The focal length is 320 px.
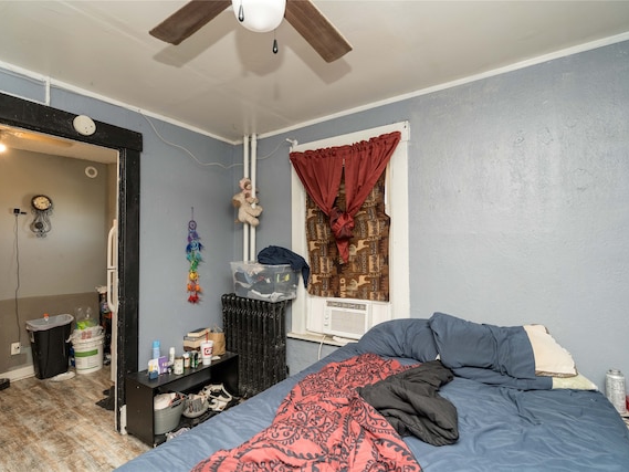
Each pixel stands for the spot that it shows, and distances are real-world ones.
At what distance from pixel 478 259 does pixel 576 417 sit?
1.02 m

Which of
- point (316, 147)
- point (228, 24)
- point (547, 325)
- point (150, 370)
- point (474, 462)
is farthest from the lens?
point (316, 147)

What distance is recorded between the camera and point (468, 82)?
7.51 feet

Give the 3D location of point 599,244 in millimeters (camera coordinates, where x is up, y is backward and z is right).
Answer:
(-51, -1895, 1645)

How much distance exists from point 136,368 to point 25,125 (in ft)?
6.23

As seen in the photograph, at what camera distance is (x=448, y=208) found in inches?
92.3

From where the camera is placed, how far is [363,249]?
2.66m

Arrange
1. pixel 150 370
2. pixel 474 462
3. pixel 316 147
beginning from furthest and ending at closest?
pixel 316 147
pixel 150 370
pixel 474 462

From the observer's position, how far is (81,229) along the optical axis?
3.97m

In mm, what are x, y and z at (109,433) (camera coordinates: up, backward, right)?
(-1511, -2391, -1565)

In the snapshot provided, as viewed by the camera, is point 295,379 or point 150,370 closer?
point 295,379

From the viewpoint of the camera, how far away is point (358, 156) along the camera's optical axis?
104 inches

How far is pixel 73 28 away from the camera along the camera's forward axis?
5.47ft

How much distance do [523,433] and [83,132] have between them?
3047 mm

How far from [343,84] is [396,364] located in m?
1.94

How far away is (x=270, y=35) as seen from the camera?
1.76 meters

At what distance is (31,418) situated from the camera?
2589mm

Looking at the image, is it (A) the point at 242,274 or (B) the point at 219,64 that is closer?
(B) the point at 219,64

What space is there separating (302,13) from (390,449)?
163 centimetres

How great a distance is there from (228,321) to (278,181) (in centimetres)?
146

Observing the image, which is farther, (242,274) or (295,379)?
(242,274)

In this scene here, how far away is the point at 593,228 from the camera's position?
191 centimetres

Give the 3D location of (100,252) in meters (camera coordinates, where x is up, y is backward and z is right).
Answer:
(-0.22, -4.13, -2.84)
